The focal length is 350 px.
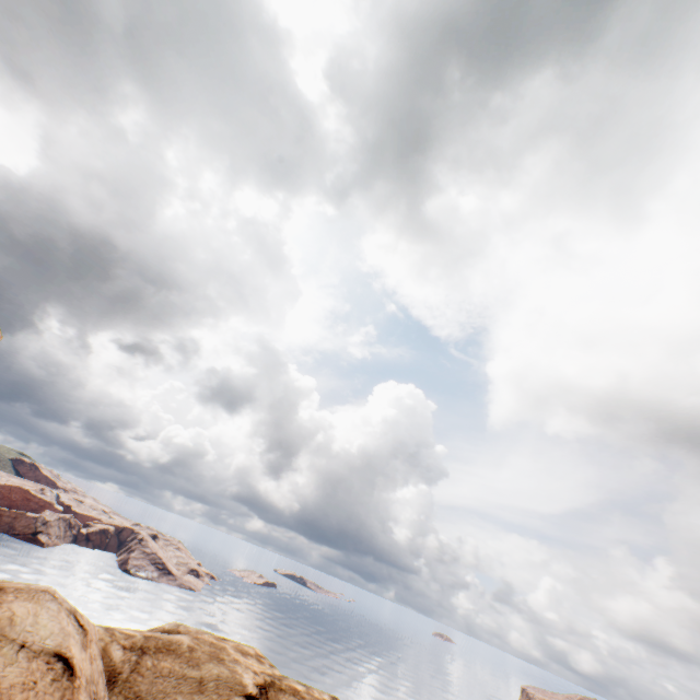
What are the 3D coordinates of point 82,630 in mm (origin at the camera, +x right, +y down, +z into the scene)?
(-3202, 3360, 4191)

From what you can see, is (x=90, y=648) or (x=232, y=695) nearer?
(x=90, y=648)

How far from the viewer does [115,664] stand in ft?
17.3

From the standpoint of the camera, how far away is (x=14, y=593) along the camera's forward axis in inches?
154

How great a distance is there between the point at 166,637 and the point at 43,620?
3.27 m

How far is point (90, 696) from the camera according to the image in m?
3.57

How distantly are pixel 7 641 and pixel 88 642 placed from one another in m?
1.18

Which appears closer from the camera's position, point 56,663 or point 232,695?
point 56,663

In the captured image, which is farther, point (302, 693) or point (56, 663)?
point (302, 693)

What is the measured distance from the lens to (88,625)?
4.43 m

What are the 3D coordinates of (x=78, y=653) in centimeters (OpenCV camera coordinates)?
(-291, 325, 374)

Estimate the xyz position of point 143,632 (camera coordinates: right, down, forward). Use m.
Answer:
(-3.71, 5.08, 6.29)

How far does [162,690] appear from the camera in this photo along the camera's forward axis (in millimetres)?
5156

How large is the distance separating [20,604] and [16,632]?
1.59 ft

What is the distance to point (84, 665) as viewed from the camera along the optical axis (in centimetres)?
376

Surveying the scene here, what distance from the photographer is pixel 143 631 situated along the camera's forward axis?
20.9 ft

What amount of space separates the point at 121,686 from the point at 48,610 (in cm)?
217

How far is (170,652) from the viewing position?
5.89m

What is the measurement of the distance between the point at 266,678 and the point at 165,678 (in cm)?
155

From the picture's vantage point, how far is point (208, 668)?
566 cm

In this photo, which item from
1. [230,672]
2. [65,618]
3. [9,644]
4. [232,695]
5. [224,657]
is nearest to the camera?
[9,644]

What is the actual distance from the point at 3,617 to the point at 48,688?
0.94m

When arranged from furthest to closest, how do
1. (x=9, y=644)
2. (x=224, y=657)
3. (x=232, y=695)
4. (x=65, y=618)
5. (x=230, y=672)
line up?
(x=224, y=657)
(x=230, y=672)
(x=232, y=695)
(x=65, y=618)
(x=9, y=644)
